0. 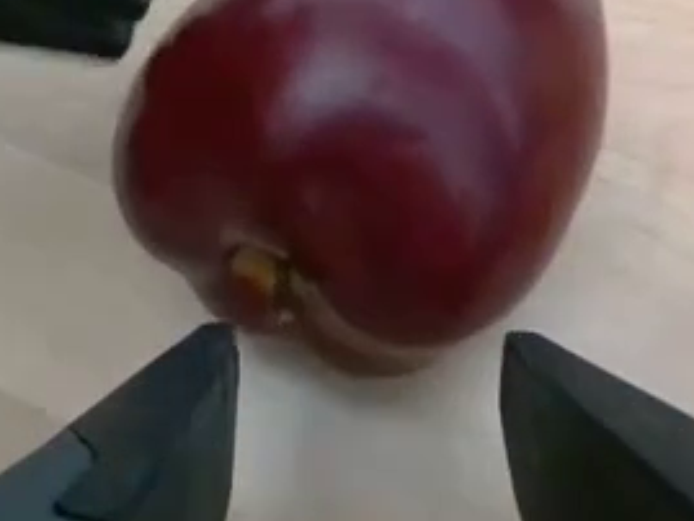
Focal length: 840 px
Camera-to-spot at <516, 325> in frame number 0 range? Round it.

16 centimeters

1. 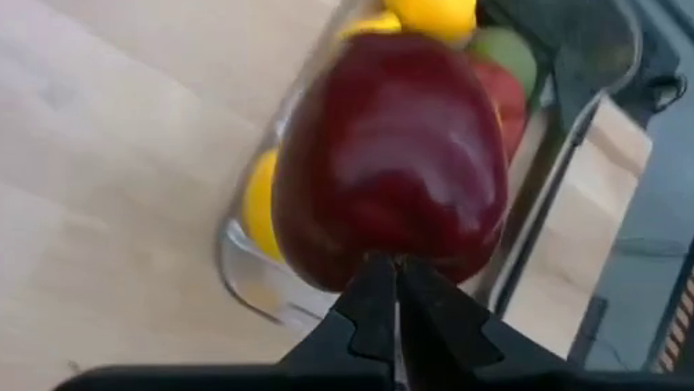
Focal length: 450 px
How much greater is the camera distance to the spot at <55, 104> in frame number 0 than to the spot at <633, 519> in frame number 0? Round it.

11 centimeters

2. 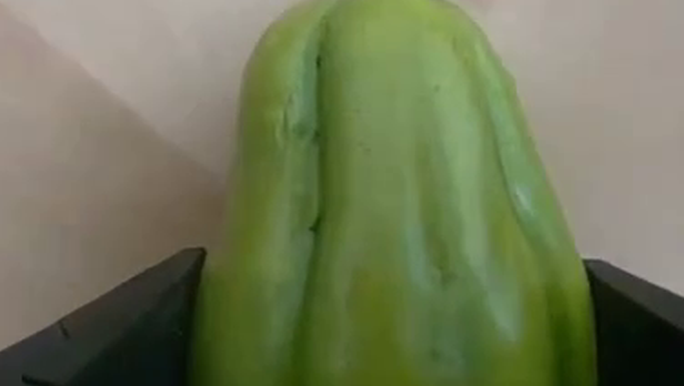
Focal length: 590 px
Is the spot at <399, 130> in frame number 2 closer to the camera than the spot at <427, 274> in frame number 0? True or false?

true

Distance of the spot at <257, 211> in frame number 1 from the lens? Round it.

26 centimeters

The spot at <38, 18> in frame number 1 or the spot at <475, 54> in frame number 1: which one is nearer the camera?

the spot at <38, 18> in frame number 1

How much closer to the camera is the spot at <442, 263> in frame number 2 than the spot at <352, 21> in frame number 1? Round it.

23 centimeters

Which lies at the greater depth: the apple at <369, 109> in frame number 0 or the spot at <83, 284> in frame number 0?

the spot at <83, 284> in frame number 0

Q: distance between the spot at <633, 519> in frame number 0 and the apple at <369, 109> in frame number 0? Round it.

6 centimeters

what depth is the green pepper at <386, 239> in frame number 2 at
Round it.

8 centimeters

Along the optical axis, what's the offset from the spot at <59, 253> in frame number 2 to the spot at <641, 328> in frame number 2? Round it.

-5 centimeters

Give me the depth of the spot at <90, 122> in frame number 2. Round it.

13 centimeters

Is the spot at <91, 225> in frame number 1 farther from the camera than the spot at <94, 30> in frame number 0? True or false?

true

